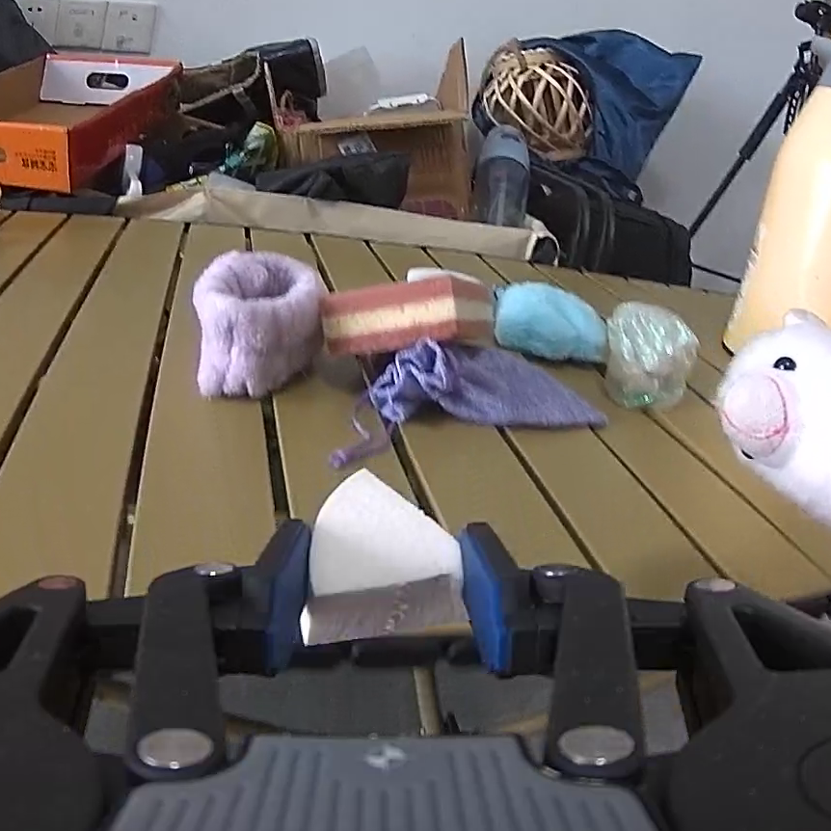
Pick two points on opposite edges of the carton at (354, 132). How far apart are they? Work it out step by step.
True size ≈ 23.7 cm
Opposite edges: (283, 135), (466, 129)
Size in pixels = √((466 - 283)² + (135 - 129)²) = 183 px
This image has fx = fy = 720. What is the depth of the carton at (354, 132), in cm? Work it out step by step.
Depth = focal length · true size / size in pixels = 720 · 23.7 / 183 = 93.2 cm
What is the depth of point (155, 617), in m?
0.084
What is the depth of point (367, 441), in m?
0.343
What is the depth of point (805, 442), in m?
0.166
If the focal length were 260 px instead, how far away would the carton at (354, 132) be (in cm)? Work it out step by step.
Depth = focal length · true size / size in pixels = 260 · 23.7 / 183 = 33.7 cm
